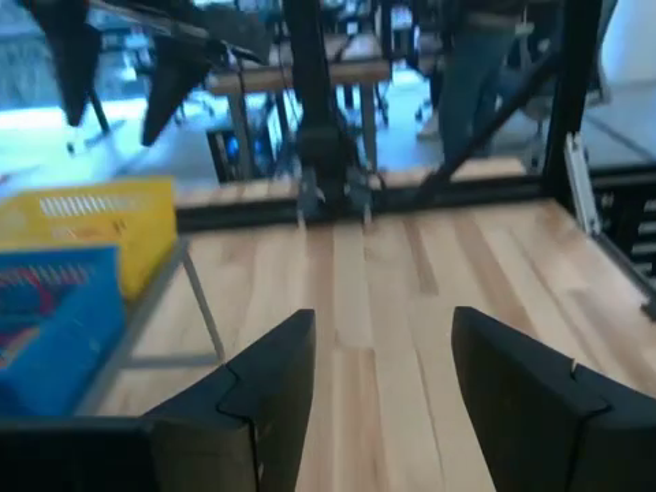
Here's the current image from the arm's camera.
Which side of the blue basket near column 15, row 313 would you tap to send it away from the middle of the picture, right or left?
Right.
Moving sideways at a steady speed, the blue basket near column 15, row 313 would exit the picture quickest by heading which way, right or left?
Left.
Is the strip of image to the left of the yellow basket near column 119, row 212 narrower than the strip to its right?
Yes.
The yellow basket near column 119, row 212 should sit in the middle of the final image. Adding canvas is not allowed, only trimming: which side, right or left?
Right.
